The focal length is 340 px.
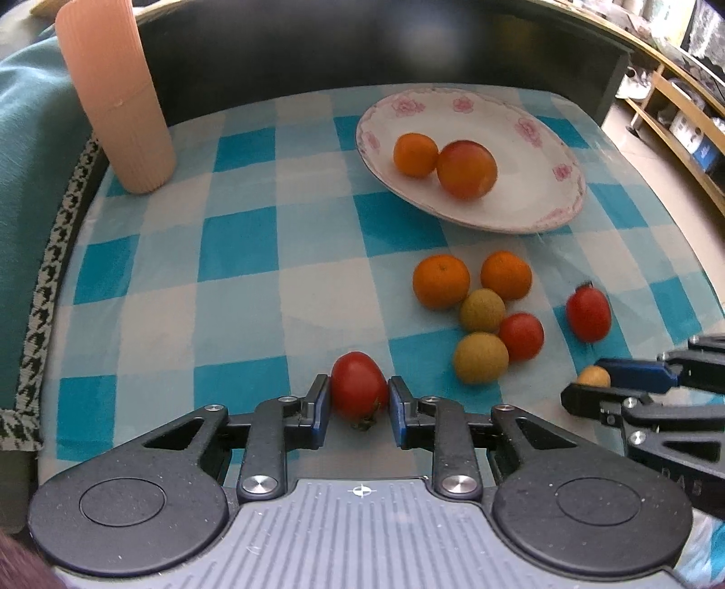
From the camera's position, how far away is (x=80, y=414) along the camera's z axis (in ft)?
0.498

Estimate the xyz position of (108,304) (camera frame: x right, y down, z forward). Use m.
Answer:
(-0.178, -0.002, 0.190)

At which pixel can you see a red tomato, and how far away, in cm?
(358,385), 14.5 cm

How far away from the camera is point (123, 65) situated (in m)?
0.144

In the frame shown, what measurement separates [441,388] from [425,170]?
0.150m

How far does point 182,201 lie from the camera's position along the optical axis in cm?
23.7

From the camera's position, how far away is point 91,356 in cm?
17.1

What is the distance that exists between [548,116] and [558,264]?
23.0cm

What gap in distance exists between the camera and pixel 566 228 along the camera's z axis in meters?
0.232

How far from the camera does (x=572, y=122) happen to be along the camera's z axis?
310mm

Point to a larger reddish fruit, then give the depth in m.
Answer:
(467, 170), 0.206 m

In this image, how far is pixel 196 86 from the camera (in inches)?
10.28

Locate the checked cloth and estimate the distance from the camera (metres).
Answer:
[235, 290], 0.201 metres

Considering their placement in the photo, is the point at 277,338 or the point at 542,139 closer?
the point at 277,338

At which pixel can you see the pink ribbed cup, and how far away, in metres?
(120, 100), 0.161 metres

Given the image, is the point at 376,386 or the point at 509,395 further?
the point at 509,395

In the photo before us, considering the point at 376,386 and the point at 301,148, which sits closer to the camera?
the point at 376,386

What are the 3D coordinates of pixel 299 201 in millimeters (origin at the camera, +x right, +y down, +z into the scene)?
(-46, -77, 237)

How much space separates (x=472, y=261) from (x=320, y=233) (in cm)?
10.3

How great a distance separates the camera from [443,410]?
4.06 inches

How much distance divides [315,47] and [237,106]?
104 mm

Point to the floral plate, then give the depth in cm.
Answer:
(534, 135), 25.2 cm
